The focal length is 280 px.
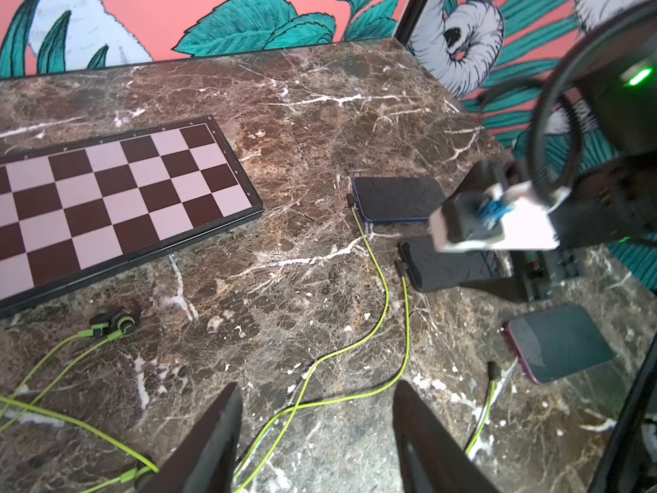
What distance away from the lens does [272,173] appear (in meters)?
0.369

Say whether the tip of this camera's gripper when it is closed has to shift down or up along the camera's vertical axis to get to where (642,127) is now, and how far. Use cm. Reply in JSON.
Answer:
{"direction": "up", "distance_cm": 11.2}

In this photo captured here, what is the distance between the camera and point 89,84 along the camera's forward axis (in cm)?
34.6

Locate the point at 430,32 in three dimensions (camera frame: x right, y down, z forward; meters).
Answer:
(0.246, -0.484, 0.667)

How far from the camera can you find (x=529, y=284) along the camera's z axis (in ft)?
0.805

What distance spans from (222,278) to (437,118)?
49.5cm

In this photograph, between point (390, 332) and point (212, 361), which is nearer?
point (212, 361)

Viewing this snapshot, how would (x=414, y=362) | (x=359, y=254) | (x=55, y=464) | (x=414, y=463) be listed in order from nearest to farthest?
(x=414, y=463) < (x=55, y=464) < (x=414, y=362) < (x=359, y=254)

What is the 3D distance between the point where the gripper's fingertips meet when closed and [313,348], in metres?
0.193

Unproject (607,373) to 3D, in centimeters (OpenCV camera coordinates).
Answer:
(36.2, 15.4, 38.1)

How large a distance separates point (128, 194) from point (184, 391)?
7.29 inches

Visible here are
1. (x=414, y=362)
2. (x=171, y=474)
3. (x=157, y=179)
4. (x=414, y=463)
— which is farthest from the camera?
(x=414, y=362)

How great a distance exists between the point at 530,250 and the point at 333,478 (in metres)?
0.245

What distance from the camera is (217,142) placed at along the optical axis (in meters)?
0.328

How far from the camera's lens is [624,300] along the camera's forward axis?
0.457 m

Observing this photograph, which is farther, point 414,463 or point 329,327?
point 329,327

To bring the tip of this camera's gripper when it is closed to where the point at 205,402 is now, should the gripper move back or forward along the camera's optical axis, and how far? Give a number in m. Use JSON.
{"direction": "forward", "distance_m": 0.140}

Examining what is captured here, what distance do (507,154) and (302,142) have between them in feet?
1.385

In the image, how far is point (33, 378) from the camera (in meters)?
0.208

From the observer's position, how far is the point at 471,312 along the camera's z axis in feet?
1.188

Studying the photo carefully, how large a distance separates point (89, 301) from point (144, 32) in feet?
1.257

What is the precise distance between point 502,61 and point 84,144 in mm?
732

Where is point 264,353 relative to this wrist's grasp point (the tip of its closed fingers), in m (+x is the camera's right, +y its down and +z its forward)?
(-0.059, 0.048, 0.171)

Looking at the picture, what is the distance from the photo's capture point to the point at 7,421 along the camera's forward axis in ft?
0.635

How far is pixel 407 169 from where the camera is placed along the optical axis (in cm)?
45.4

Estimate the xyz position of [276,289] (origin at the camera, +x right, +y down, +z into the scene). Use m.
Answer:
(-0.057, 0.043, 0.299)
